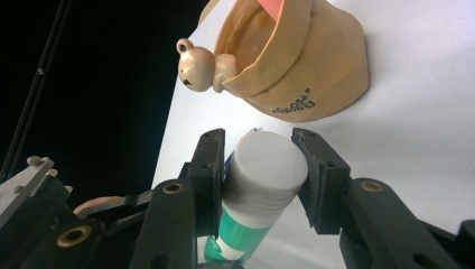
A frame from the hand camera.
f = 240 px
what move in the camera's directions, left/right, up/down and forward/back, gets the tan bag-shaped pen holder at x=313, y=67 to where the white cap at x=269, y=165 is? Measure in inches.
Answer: 1.1 inches to the left, 1.8 inches down, 1.8 inches back
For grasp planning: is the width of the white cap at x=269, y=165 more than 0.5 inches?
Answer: Yes
